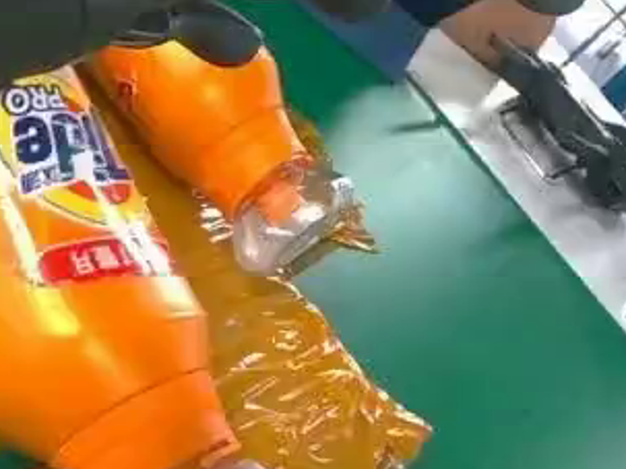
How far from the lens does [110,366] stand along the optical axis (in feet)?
0.824

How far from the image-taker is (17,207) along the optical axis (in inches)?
10.43

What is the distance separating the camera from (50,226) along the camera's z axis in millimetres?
265

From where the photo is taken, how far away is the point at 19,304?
0.254 metres

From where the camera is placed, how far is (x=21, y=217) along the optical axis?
26.4 centimetres

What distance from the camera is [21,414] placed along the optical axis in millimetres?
252

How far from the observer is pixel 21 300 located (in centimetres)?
25.4
